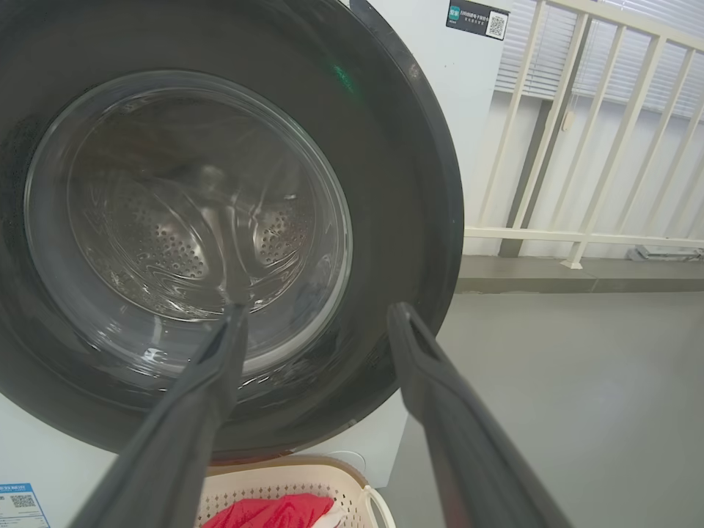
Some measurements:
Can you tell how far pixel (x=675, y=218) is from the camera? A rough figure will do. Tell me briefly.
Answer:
Looking through the camera, pixel (x=675, y=218) is about 1.7 m away.
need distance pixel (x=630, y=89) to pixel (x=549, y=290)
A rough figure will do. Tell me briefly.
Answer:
Pixel (x=549, y=290) lies at a distance from pixel (x=630, y=89) of about 0.8 m.
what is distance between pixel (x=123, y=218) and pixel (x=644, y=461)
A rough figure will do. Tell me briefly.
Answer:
In the real scene, pixel (x=123, y=218) and pixel (x=644, y=461) are separated by 1.2 m, point to point.
